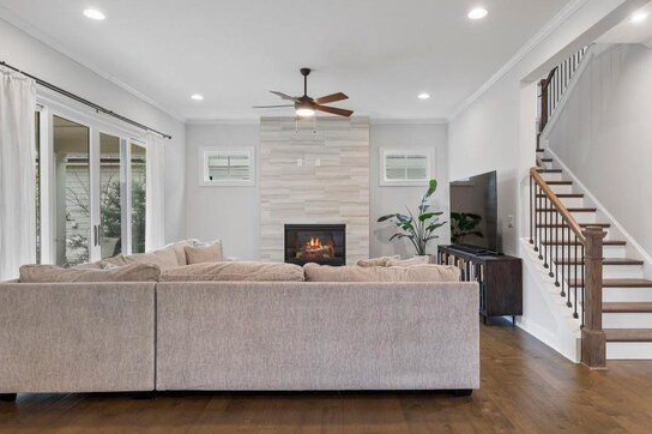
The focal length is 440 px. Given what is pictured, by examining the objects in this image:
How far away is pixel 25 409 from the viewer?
2.78 metres

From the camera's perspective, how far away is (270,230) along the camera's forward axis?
24.2ft

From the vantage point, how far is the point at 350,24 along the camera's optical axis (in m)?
3.83

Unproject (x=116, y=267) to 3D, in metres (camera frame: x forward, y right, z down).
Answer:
(3.02, -1.38, 0.34)

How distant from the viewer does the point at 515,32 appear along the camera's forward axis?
13.0 feet

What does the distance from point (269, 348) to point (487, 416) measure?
53.4 inches

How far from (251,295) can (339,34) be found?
255 centimetres

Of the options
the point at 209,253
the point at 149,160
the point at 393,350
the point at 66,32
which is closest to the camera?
the point at 393,350

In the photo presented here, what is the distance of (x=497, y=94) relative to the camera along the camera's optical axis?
521 centimetres

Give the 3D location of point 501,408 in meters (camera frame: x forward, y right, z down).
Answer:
(2.63, 1.06, 1.15)

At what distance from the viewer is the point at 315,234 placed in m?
7.40

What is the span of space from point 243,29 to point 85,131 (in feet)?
7.60

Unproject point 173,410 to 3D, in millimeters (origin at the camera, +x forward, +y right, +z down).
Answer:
(2713, -910, 1157)

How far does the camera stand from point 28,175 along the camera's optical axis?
3.86m

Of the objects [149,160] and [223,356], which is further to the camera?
[149,160]

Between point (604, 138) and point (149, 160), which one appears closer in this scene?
point (604, 138)

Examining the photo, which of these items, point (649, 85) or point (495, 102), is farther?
point (495, 102)

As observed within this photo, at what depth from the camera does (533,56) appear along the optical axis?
4.17 m

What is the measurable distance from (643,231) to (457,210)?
6.63 ft

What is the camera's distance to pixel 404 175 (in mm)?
7646

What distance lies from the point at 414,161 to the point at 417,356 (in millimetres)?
5307

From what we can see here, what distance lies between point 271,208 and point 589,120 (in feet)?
15.5

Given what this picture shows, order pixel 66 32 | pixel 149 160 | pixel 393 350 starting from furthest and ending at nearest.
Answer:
pixel 149 160
pixel 66 32
pixel 393 350
